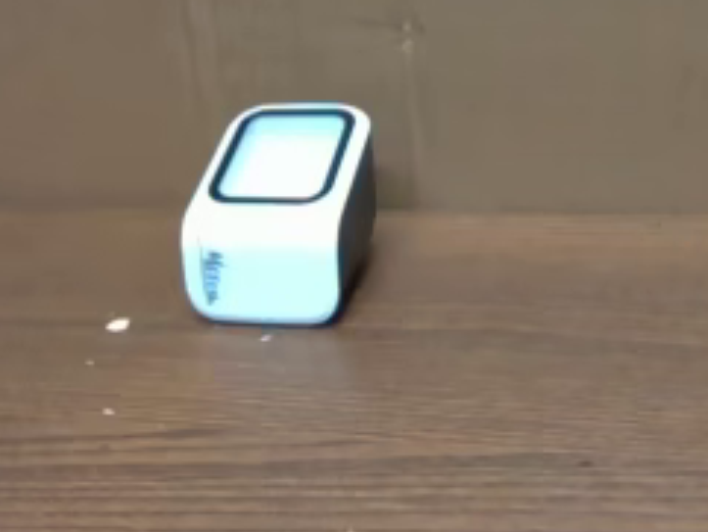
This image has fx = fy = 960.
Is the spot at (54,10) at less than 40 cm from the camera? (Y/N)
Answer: N.
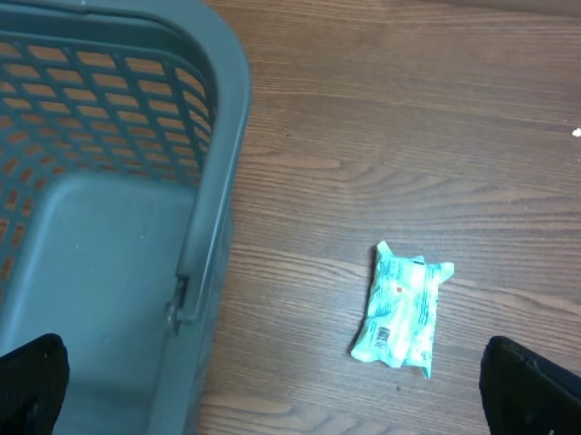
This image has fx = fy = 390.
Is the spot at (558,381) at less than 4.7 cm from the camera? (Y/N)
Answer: N.
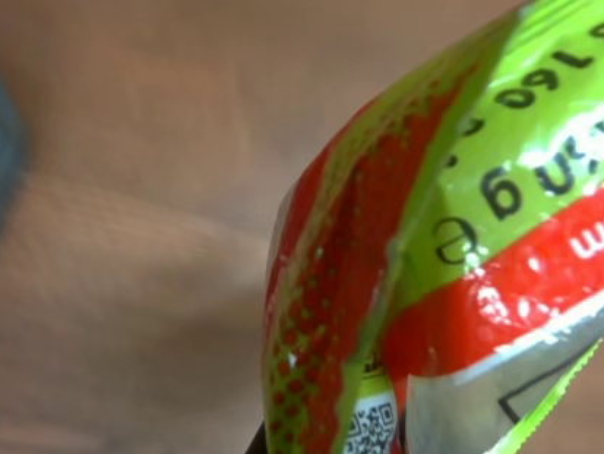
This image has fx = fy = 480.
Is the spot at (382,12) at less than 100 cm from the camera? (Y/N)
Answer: Y.
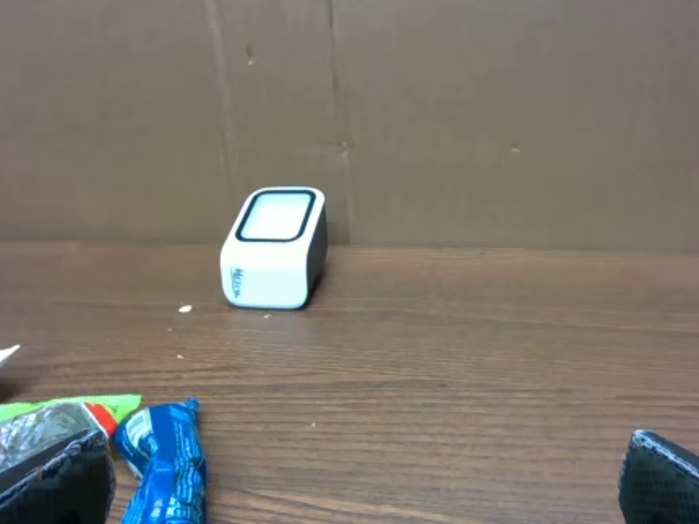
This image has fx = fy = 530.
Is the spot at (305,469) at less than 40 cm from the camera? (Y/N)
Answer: Y.
